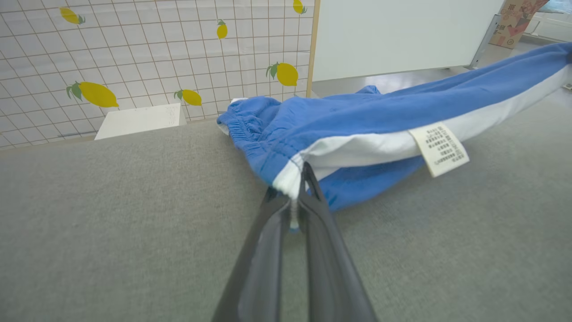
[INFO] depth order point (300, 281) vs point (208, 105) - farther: point (208, 105)
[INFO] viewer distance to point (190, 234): 158 millimetres
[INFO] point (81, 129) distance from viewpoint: 696 millimetres
